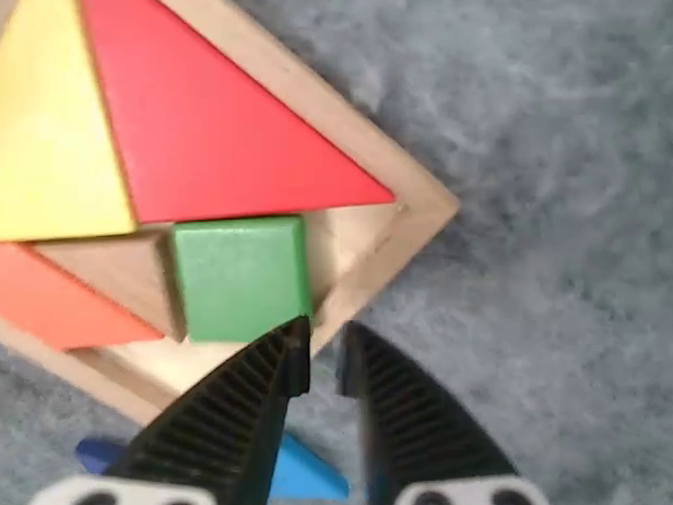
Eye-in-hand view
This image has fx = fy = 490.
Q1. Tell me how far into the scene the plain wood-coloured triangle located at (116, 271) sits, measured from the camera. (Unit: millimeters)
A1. Approximately 144 mm.

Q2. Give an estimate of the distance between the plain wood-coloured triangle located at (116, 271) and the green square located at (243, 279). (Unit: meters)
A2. Approximately 0.037 m.

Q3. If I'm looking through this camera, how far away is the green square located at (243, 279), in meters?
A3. Approximately 0.141 m.

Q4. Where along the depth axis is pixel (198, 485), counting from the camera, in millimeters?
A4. Approximately 77 mm.

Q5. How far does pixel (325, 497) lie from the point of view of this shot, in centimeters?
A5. Approximately 18.1 cm.

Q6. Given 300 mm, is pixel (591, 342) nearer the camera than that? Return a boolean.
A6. True

